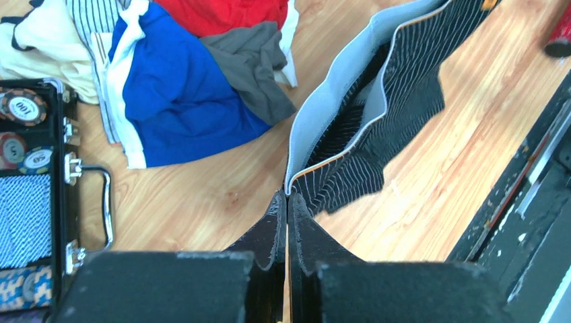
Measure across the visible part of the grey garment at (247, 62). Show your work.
Real span ~ 11.0 cm
Edges: (238, 28), (264, 121)
Apparent span = sqrt((264 - 238)**2 + (121 - 28)**2) = 97 px
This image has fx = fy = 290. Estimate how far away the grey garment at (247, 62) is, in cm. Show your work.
Depth = focal length * real span / apparent span = 290 * 11.0 / 97 = 32.9 cm
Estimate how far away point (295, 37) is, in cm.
40.1
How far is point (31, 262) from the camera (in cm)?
30.3
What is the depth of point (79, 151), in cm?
34.7
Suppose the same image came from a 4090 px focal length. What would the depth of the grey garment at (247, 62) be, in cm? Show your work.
Depth = focal length * real span / apparent span = 4090 * 11.0 / 97 = 463.8 cm
